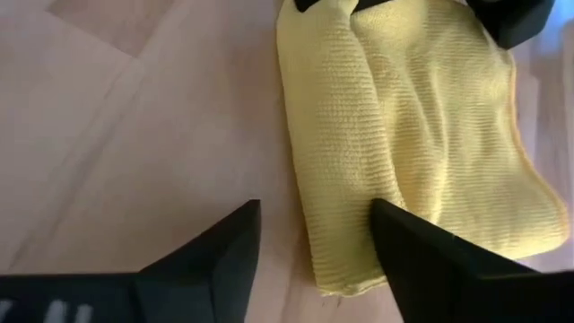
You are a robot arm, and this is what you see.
In the wrist view, the vertical jog that puts the tool tip in line with the yellow towel at 397,71 is 0.05 metres up.
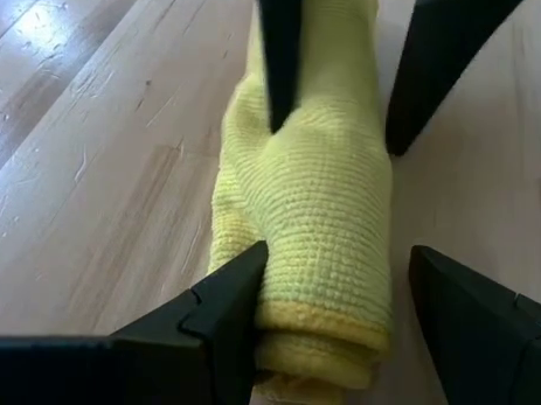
In the wrist view, the vertical jog that puts the tool tip in line with the yellow towel at 302,195 is 0.02 metres up.
